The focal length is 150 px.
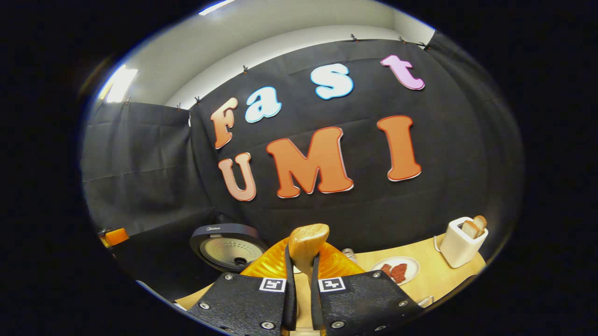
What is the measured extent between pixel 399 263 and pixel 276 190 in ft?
2.17

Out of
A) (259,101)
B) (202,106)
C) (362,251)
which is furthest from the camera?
(202,106)

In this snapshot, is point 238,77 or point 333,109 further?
point 238,77

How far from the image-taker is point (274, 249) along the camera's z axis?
0.331ft

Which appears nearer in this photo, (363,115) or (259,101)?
(363,115)

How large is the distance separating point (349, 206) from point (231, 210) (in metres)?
0.75

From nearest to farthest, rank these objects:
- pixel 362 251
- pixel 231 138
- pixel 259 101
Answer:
pixel 362 251 < pixel 259 101 < pixel 231 138

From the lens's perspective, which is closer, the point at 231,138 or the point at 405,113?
the point at 405,113

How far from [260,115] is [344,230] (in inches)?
29.55

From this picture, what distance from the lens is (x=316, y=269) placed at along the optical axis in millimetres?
77

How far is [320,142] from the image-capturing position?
605 mm

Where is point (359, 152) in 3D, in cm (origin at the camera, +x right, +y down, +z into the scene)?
(23.4, -8.5, 56.4)

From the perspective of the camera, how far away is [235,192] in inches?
32.89

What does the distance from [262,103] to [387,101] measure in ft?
1.99

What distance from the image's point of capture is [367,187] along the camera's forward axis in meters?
0.57

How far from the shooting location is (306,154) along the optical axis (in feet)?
2.07

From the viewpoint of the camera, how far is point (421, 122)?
456 mm

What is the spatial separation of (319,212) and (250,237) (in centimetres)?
40.9

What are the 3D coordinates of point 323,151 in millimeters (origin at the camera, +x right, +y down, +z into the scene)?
(91, -90, 605)

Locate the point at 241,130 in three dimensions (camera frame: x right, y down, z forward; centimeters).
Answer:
(-32.6, -25.4, 75.2)

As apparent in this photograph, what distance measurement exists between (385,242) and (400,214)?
0.564 feet

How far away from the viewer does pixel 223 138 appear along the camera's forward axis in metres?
0.81

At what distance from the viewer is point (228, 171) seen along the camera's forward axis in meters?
0.83
